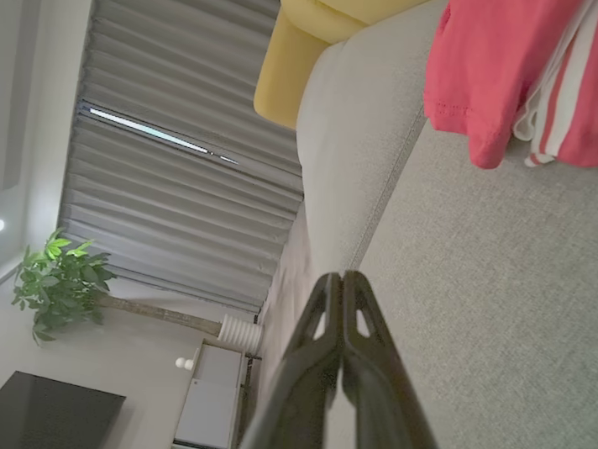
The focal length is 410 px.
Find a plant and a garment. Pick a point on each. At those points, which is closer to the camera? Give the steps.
Plant: at (62, 276), depth ≈ 304.1 cm
Garment: at (548, 30), depth ≈ 17.0 cm
Comparison: 17.0 < 304.1
Answer: garment
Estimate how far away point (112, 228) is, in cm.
382.4
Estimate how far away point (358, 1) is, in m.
1.093
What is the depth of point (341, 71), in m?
1.186
